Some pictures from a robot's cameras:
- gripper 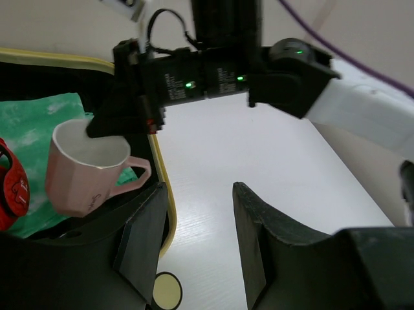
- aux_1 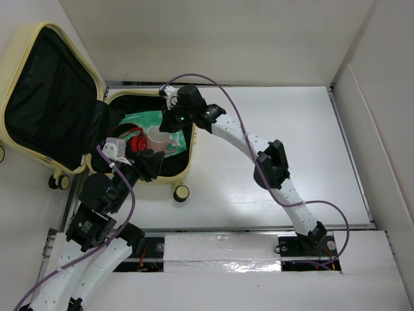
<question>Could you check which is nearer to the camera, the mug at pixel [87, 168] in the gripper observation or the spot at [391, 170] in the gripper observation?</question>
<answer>The mug at pixel [87, 168] in the gripper observation is nearer.</answer>
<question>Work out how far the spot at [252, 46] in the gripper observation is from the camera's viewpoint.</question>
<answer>Its depth is about 24 cm.</answer>
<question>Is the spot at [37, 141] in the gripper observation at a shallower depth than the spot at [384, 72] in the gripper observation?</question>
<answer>yes</answer>
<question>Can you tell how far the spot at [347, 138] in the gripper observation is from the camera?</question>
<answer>Estimated at 86 cm.</answer>
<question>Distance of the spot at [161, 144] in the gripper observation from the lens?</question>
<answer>About 58 cm.</answer>
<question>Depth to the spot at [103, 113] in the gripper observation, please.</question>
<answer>29 cm.</answer>
